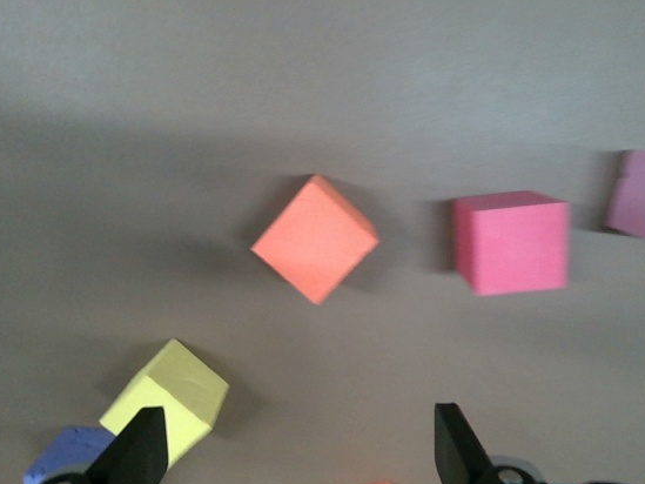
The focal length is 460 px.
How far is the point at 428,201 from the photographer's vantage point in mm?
348

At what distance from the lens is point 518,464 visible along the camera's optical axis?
0.399m

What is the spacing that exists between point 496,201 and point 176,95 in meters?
0.245

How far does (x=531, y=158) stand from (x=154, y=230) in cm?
29.7

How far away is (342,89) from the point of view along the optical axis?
33.2 centimetres

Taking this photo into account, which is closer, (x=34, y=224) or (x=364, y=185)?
(x=364, y=185)

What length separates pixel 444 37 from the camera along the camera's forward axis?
1.045ft

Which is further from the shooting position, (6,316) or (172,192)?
(6,316)

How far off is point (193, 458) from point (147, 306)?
0.153 m

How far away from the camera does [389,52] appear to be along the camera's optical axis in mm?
323

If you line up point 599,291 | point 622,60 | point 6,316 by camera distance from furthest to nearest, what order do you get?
1. point 6,316
2. point 599,291
3. point 622,60

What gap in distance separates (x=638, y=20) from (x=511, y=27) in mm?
86

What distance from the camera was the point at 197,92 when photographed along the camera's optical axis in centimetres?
33.8

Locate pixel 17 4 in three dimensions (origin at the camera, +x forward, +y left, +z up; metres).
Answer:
(0.330, 0.220, 0.171)

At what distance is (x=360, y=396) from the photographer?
39.2 centimetres

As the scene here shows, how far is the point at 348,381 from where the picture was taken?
388mm

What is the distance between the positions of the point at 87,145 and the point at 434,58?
0.269 meters

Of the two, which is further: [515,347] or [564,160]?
[515,347]

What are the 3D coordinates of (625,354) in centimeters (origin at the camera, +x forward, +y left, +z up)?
(36.8, -25.1, -9.3)

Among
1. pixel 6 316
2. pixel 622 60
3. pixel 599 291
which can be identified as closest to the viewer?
pixel 622 60

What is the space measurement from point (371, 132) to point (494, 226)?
0.113 meters

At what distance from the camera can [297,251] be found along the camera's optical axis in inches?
11.81

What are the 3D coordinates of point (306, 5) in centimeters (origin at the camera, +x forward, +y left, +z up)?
(31.9, 1.1, 16.6)
